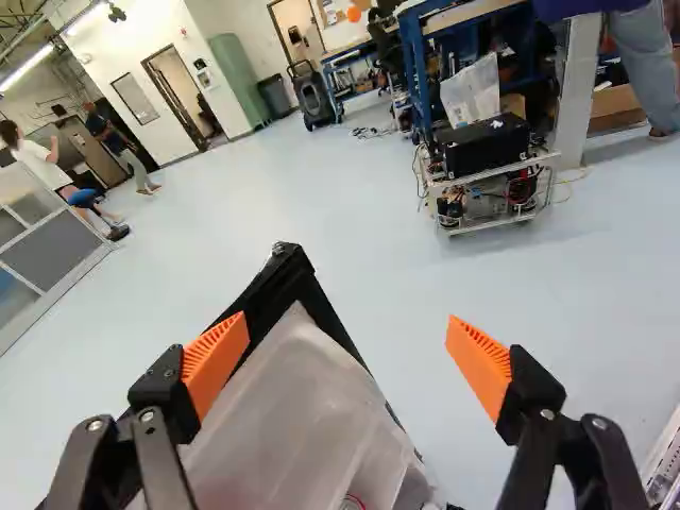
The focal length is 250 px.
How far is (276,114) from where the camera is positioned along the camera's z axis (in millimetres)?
6050

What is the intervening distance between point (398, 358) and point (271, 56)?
23.379 ft

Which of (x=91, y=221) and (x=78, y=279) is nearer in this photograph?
(x=78, y=279)

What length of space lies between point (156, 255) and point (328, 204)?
6.085 feet

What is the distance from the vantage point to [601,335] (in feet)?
2.59

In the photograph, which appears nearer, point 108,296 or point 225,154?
point 108,296

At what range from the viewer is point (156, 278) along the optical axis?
2.13 meters

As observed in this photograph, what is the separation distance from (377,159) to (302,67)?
2.80 m

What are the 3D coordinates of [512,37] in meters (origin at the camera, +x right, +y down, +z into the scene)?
(1.111, -1.588, 1.686)

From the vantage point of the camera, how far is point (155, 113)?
18.363ft

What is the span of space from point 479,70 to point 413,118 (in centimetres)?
136.6

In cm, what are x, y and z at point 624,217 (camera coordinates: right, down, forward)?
(120.9, -22.4, 108.9)

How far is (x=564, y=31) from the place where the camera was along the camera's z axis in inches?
46.52

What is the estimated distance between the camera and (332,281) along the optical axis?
1398mm

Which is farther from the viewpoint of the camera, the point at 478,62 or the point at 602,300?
the point at 478,62

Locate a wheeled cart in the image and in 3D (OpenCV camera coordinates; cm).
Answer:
(489,174), at (58.0, -39.0, 105.9)

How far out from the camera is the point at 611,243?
1014 mm

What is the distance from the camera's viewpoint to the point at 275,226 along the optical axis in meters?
2.12
